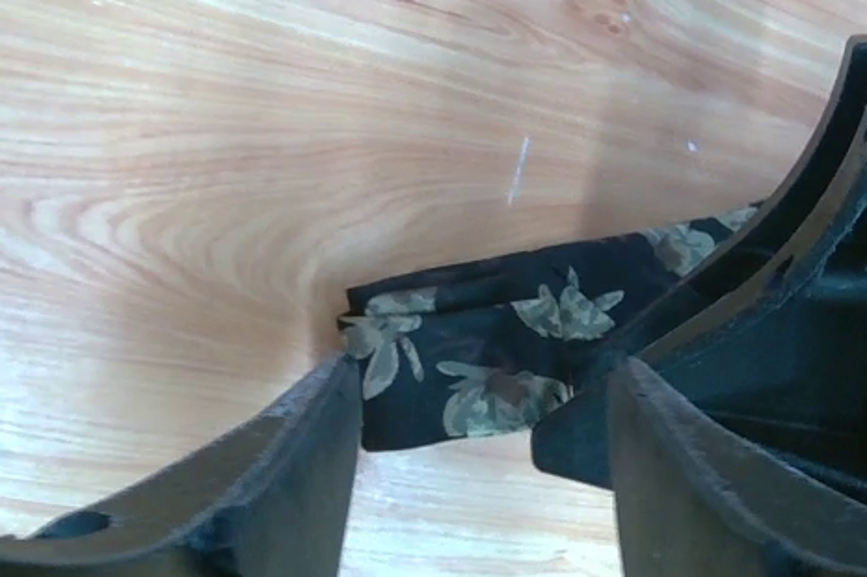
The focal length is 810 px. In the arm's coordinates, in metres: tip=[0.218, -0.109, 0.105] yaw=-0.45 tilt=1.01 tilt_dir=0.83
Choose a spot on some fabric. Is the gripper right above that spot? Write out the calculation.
Fabric: at (475, 337)
Spot straight below the gripper: (376, 356)
Offset right in the picture ≈ 0.028 m
Offset up in the picture ≈ 0.005 m
Picture right, in the arm's axes = (cos(yaw), sin(yaw)) = (cos(-0.45), sin(-0.45)) = (0.900, -0.435)
Picture up, in the arm's axes = (-sin(yaw), cos(yaw)) = (0.435, 0.900)
Move = offset right × picture right + offset up × picture up = 0.028 × (0.900, -0.435) + 0.005 × (0.435, 0.900) = (0.027, -0.008) m
Target = tip + move = (0.218, -0.109) + (0.027, -0.008) = (0.245, -0.117) m
Distance to move = √(0.027² + (-0.008)²) = 0.028 m
Lined up (within 0.02 m)? 0.028 ≥ 0.02, so no
